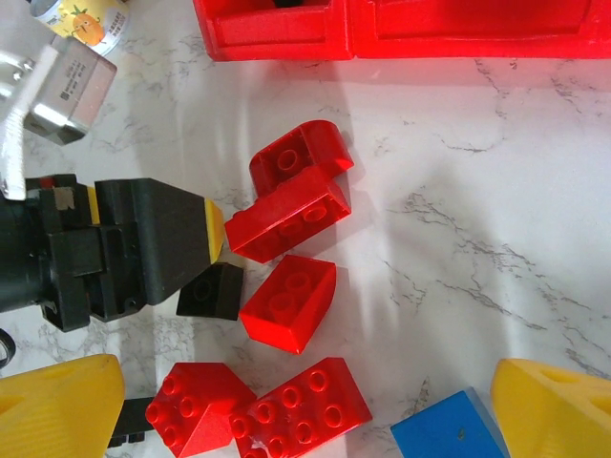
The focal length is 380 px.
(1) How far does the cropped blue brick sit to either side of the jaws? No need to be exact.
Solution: About 52 mm right.
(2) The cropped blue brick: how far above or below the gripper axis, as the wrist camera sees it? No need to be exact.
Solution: Looks like 46 mm down.
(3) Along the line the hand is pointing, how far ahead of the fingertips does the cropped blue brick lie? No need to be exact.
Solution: About 21 mm along the axis.
